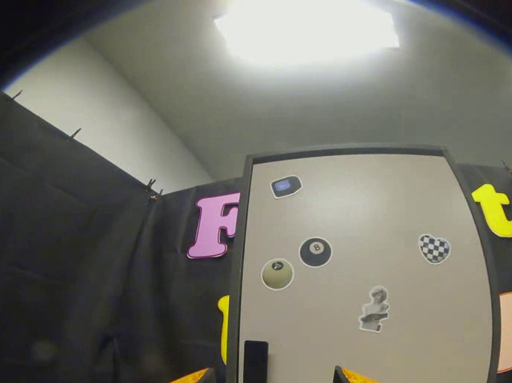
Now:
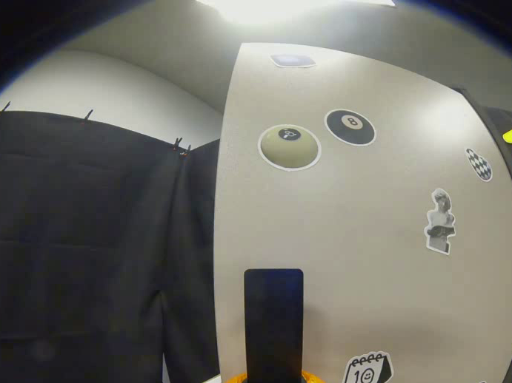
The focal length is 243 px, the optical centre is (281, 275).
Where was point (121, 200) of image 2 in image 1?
[90, 237]
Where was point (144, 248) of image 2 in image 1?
[103, 288]
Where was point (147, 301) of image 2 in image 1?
[100, 340]
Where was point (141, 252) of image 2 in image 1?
[100, 292]
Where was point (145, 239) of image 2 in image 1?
[105, 280]
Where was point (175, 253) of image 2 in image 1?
[131, 299]
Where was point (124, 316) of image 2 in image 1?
[78, 352]
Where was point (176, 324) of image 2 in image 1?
[126, 367]
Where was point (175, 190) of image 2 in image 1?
[139, 236]
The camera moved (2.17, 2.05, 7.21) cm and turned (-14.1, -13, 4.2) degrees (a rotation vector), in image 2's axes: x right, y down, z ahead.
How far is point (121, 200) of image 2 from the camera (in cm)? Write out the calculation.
In image 1: (90, 237)
Lens distortion: too large to triangulate
Estimated depth: about 75.3 cm
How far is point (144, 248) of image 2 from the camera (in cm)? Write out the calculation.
In image 1: (103, 288)
Lens distortion: too large to triangulate
Estimated depth: about 85.8 cm
